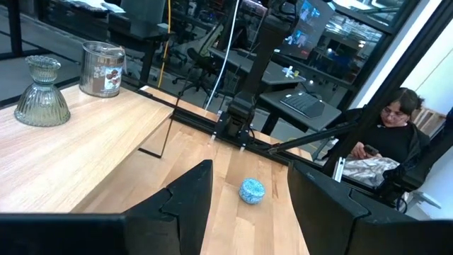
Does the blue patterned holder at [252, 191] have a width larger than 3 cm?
yes

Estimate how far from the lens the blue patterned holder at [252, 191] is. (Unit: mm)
It's roughly 565 mm from the lens.

